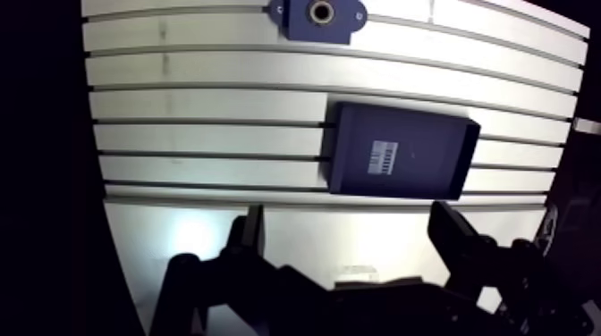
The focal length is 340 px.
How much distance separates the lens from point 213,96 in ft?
1.43

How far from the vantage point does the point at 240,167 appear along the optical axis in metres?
0.48

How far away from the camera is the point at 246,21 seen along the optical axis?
39.3cm

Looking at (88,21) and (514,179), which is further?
(514,179)

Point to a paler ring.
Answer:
[319, 12]

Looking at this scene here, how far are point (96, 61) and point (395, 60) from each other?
0.41 meters

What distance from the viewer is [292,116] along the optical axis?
451 millimetres

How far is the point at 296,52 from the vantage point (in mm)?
416

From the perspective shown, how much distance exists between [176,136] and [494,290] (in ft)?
2.27

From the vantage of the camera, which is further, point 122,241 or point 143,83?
point 122,241

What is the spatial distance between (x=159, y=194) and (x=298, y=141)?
22.5 cm

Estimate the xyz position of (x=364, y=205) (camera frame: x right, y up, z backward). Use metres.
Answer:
(0.117, -0.051, -0.516)

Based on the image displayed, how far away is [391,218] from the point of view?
519 mm

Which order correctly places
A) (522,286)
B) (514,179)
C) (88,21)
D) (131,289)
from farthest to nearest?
(131,289)
(514,179)
(88,21)
(522,286)

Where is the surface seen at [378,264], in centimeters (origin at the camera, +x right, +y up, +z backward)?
(15.6, -15.9, -55.9)

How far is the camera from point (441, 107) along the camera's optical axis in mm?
449

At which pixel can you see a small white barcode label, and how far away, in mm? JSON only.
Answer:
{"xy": [382, 163], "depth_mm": 478}

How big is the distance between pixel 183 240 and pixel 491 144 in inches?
20.25

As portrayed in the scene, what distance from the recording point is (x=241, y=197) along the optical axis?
50.5cm
